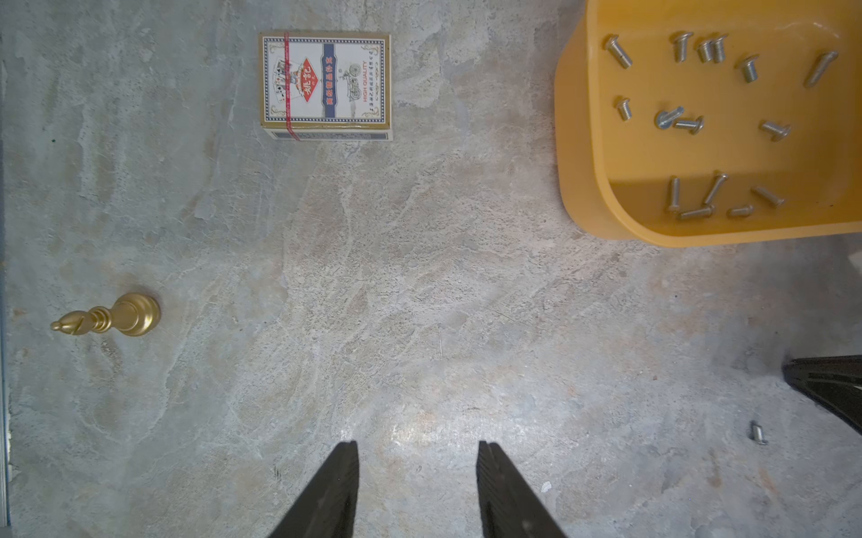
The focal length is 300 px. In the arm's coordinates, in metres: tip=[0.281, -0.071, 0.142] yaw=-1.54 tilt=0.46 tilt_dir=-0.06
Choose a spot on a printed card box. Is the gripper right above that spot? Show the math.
Printed card box: pixel (324, 83)
Spot straight below the gripper: (412, 350)
Gap right in the picture ≈ -0.058 m
Gap up in the picture ≈ 0.172 m
Picture right, in the arm's axes = (cos(yaw), sin(yaw)) = (cos(-1.54), sin(-1.54)) = (0.031, -1.000)
Picture up, in the arm's axes = (-sin(yaw), cos(yaw)) = (1.000, 0.031)
Move = gap right × picture right + gap up × picture up = -0.058 × (0.031, -1.000) + 0.172 × (1.000, 0.031) = (0.170, 0.063) m
New position = tip + move = (0.281, -0.071) + (0.170, 0.063) = (0.451, -0.008) m
Length of the move = √(0.170² + 0.063²) = 0.181 m
Lined up (within 0.02 m)? 0.181 ≥ 0.02, so no
